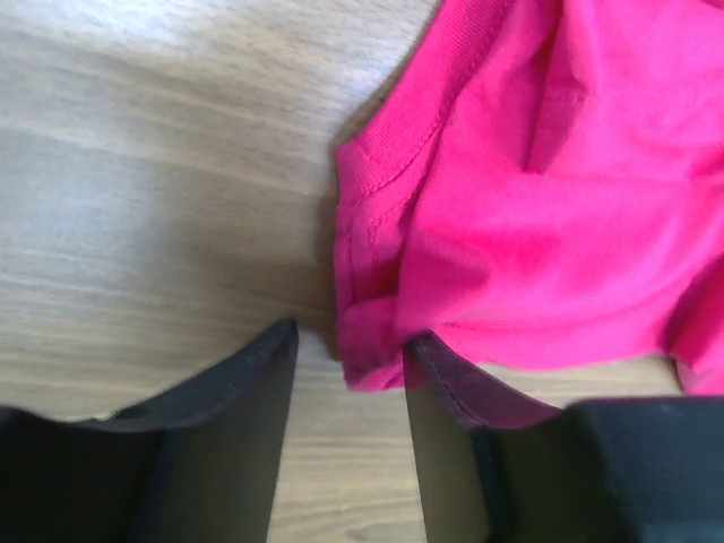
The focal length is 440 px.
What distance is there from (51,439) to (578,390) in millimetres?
219

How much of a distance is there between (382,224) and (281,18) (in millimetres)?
63

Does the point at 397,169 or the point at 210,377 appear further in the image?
the point at 397,169

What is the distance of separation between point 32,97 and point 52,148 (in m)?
0.012

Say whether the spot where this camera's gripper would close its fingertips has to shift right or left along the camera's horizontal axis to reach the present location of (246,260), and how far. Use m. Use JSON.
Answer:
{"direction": "left", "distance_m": 0.031}

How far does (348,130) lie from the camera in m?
0.131

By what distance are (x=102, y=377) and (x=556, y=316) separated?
0.527 feet

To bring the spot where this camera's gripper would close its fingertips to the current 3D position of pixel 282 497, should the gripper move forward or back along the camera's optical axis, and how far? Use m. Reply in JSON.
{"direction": "forward", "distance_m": 0.032}

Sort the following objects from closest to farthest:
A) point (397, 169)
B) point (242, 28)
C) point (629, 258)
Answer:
point (242, 28) → point (397, 169) → point (629, 258)

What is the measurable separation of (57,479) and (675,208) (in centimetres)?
20.4

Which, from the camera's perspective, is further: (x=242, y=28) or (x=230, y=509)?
(x=242, y=28)

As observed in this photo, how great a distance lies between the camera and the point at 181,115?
116 millimetres

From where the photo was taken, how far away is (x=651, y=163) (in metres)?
0.158

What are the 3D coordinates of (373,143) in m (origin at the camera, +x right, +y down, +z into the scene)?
(0.003, -0.039, 0.129)

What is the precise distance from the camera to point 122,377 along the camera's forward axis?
141 mm

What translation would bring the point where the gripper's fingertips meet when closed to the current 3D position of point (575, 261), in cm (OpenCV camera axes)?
(8.3, -2.2, 1.2)

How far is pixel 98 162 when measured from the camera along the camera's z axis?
115 millimetres

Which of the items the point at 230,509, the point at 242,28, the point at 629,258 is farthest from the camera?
the point at 629,258

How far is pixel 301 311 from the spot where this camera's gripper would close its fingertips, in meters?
0.016

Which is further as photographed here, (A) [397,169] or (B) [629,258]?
(B) [629,258]

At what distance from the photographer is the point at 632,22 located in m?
0.133

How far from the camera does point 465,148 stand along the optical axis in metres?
0.138

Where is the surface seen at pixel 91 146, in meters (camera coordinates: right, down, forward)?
(-0.071, -0.034, 0.113)

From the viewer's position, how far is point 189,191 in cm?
12.5

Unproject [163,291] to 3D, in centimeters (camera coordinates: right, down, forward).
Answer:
(-6.1, 0.4, 13.4)

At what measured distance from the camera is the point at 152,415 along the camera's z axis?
0.228 feet

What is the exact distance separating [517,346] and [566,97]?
0.092 meters
